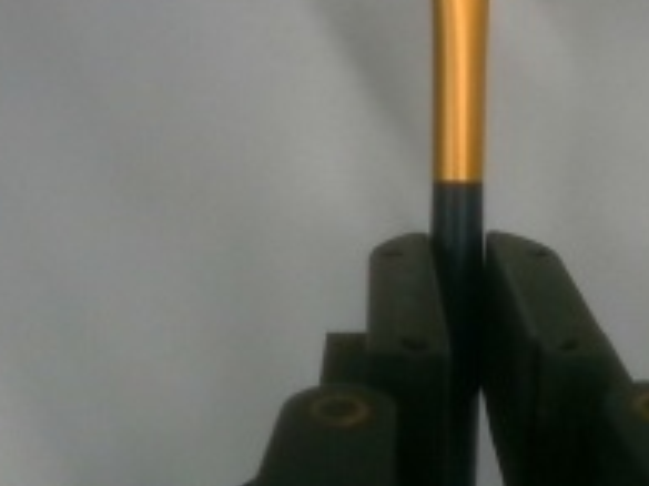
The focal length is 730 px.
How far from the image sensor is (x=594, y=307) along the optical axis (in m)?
0.133

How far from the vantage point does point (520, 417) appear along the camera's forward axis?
2.94 inches

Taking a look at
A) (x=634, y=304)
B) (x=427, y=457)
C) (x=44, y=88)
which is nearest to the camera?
(x=427, y=457)

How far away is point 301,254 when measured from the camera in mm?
143

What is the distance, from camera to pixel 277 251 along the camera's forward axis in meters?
0.144

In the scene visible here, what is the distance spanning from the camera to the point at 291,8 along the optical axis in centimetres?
14.7

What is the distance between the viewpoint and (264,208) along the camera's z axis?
0.476 feet

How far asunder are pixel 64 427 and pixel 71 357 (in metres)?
0.014

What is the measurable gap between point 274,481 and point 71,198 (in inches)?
4.27

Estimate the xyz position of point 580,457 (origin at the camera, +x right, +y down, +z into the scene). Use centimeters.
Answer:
(2.6, 2.2, 7.1)

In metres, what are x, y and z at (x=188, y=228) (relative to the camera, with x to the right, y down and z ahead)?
(-0.027, -0.003, 0.147)

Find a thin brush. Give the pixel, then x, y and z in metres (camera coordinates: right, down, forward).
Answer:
(457, 61), at (0.016, -0.021, 0.083)

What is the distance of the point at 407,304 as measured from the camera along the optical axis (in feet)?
0.261

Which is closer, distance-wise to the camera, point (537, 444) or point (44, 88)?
point (537, 444)

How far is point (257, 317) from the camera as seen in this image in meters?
0.144

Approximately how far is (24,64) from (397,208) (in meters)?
0.083

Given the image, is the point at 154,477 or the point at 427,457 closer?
the point at 427,457

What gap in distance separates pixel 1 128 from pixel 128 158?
2.8 centimetres
